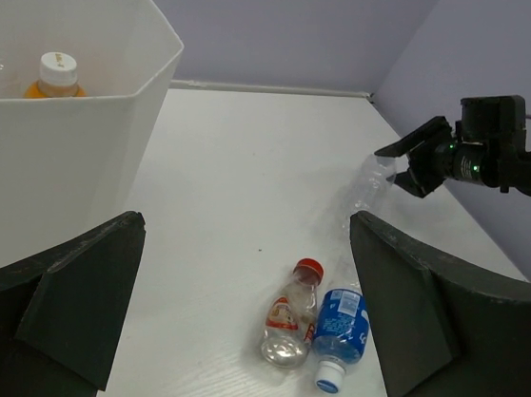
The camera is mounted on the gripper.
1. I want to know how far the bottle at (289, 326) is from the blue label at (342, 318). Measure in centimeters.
6.8 centimeters
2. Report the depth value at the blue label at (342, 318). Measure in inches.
17.4 inches
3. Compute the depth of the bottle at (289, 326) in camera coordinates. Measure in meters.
0.420 meters
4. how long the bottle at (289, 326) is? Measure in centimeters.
14.8 centimeters
